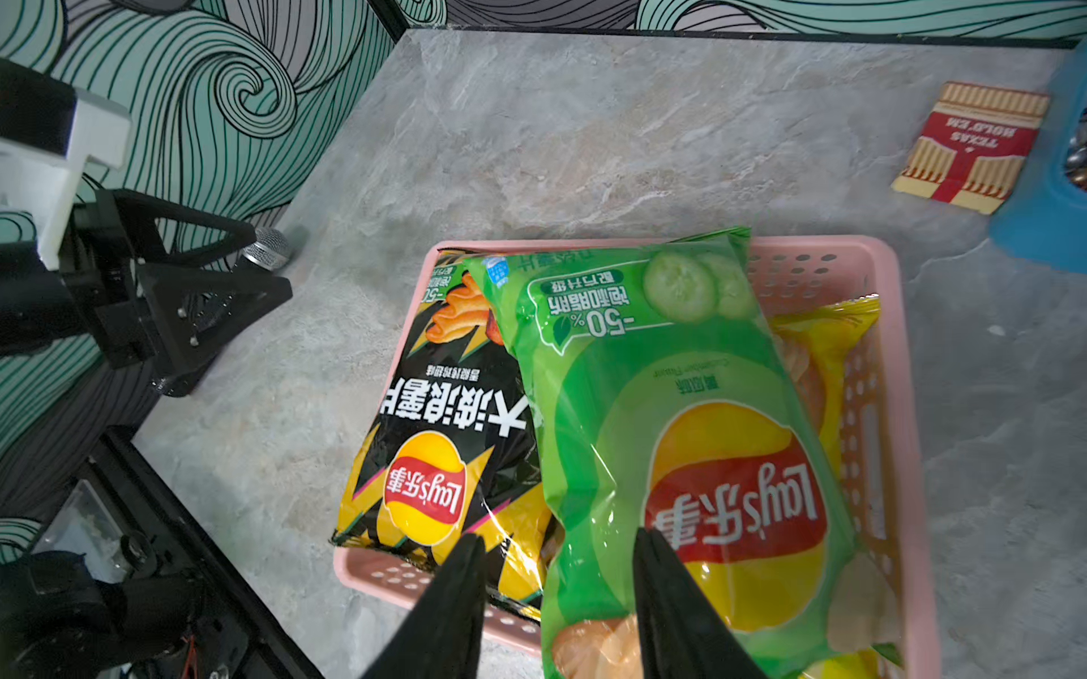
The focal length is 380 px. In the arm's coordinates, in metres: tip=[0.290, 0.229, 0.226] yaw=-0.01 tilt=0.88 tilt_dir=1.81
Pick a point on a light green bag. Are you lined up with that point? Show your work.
Light green bag: at (677, 411)
Spot straight below the gripper: (595, 535)
Offset right in the image ≈ 0.034 m
Offset up in the image ≈ 0.041 m
Image right, in the arm's axes = (cos(yaw), sin(yaw)) = (cos(-0.01), sin(-0.01)) = (1.000, -0.010)
Image up, in the arm's axes = (-sin(yaw), cos(yaw)) = (0.010, 1.000)
Move = offset right · image right + offset up · image up = 0.034 · (1.000, -0.010) + 0.041 · (0.010, 1.000) = (0.034, 0.041) m
New position = tip + move = (0.290, 0.229) + (0.034, 0.041) = (0.324, 0.270) m
Length of the move = √(0.034² + 0.041²) = 0.053 m
Lined up (within 0.02 m)? 0.053 ≥ 0.02, so no
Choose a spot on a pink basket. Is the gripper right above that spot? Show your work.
Pink basket: at (882, 283)
Spot straight below the gripper: (595, 535)
Offset right in the image ≈ 0.158 m
Offset up in the image ≈ 0.122 m
Image right, in the arm's axes = (cos(yaw), sin(yaw)) = (cos(-0.01), sin(-0.01)) = (1.000, -0.010)
Image up, in the arm's axes = (-sin(yaw), cos(yaw)) = (0.010, 1.000)
Move = offset right · image right + offset up · image up = 0.158 · (1.000, -0.010) + 0.122 · (0.010, 1.000) = (0.159, 0.120) m
New position = tip + move = (0.290, 0.229) + (0.159, 0.120) = (0.449, 0.349) m
Length of the move = √(0.159² + 0.120²) = 0.199 m
Lined up (within 0.02 m)? 0.199 ≥ 0.02, so no
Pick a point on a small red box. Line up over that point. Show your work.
Small red box: at (970, 147)
Spot straight below the gripper: (595, 535)
Offset right in the image ≈ 0.273 m
Offset up in the image ≈ 0.248 m
Image right, in the arm's axes = (cos(yaw), sin(yaw)) = (cos(-0.01), sin(-0.01)) = (1.000, -0.010)
Image up, in the arm's axes = (-sin(yaw), cos(yaw)) = (0.010, 1.000)
Move = offset right · image right + offset up · image up = 0.273 · (1.000, -0.010) + 0.248 · (0.010, 1.000) = (0.275, 0.245) m
New position = tip + move = (0.290, 0.229) + (0.275, 0.245) = (0.565, 0.474) m
Length of the move = √(0.275² + 0.245²) = 0.368 m
Lined up to begin with (within 0.02 m)? 0.368 ≥ 0.02, so no
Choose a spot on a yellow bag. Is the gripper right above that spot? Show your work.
Yellow bag: at (824, 352)
Spot straight below the gripper: (595, 535)
Offset right in the image ≈ 0.119 m
Offset up in the image ≈ 0.085 m
Image right, in the arm's axes = (cos(yaw), sin(yaw)) = (cos(-0.01), sin(-0.01)) = (1.000, -0.010)
Image up, in the arm's axes = (-sin(yaw), cos(yaw)) = (0.010, 1.000)
Move = offset right · image right + offset up · image up = 0.119 · (1.000, -0.010) + 0.085 · (0.010, 1.000) = (0.120, 0.084) m
New position = tip + move = (0.290, 0.229) + (0.120, 0.084) = (0.410, 0.313) m
Length of the move = √(0.120² + 0.084²) = 0.146 m
Lined up (within 0.02 m)? 0.146 ≥ 0.02, so no
